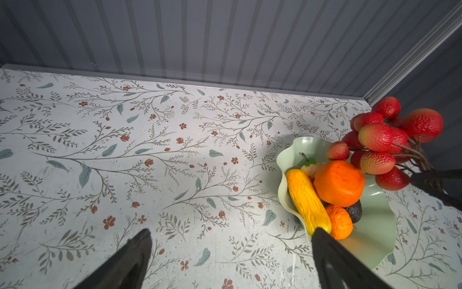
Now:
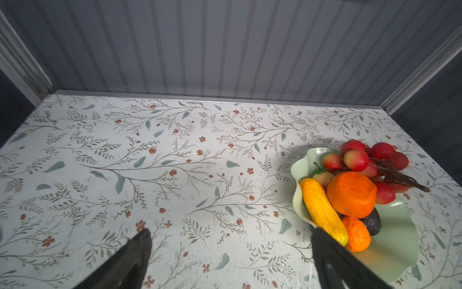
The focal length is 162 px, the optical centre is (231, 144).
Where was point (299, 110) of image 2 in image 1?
[286, 98]
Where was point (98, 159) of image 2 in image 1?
[57, 147]
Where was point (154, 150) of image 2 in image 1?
[126, 137]
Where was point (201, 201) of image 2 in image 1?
[180, 193]
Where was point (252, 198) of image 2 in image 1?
[236, 189]
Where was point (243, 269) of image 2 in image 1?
[225, 264]
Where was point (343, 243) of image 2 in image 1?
[328, 232]
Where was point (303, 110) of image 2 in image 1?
[290, 98]
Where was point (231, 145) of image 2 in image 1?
[214, 133]
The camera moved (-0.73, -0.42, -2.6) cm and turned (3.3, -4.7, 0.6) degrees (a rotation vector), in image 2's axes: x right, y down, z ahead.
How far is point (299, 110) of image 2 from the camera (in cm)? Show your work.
Same point in image 1: (286, 98)
Lens distortion: small
Without the rotation = (286, 98) rotated by (-3.3, 4.7, -0.6) degrees = (300, 106)
Shift in y = 106 - 110 = -4 px, too small to triangulate
Estimated depth ≈ 55.2 cm
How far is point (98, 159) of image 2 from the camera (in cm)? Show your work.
Same point in image 1: (57, 147)
Lens distortion: small
Without the rotation = (57, 147) rotated by (-3.3, 4.7, -0.6) degrees = (83, 157)
Shift in x = 83 - 98 = -15 px
Pixels from centre = 83 - 231 = -148 px
Depth = (focal length · move right - pixels from centre · move ahead) / shift = (162 · (-0.73) - (-148) · (-2.6)) / (-15) = (-118.26 - 384.8) / (-15) = -503.06 / (-15) = 33.5 cm
